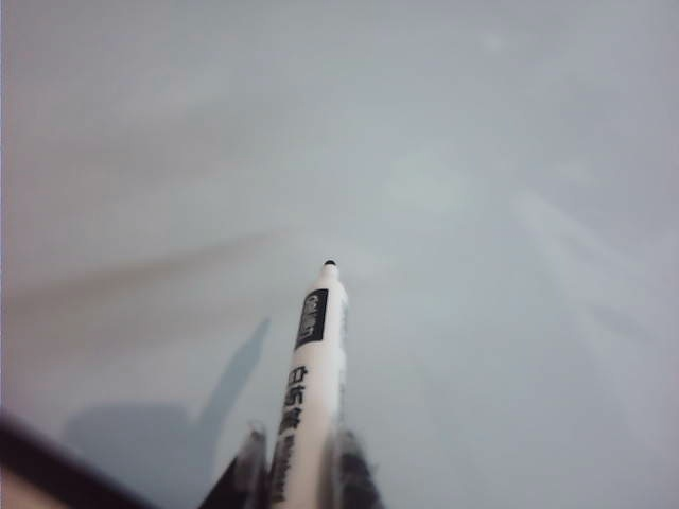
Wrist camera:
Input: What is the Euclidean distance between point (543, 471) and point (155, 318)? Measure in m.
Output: 0.269 m.
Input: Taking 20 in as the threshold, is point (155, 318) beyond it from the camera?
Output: No.
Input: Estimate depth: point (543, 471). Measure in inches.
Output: 12.0 in.
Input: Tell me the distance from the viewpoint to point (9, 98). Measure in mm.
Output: 304 mm.
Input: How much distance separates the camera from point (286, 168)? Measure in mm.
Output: 306 mm.
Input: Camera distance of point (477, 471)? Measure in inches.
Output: 12.4 in.
